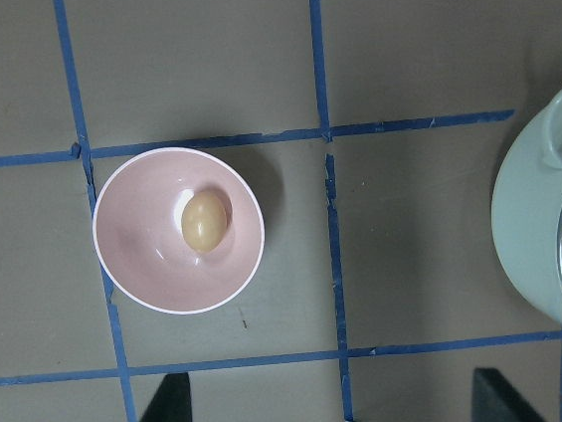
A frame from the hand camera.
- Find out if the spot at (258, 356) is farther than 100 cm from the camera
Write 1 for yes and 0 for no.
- 0
